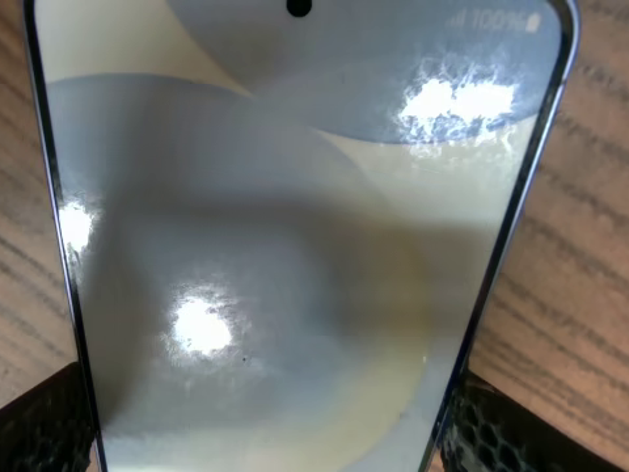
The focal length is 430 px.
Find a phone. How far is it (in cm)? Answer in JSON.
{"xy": [292, 139], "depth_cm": 6.7}
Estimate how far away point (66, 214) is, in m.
0.074
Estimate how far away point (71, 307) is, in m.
0.088
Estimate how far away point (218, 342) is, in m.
0.084
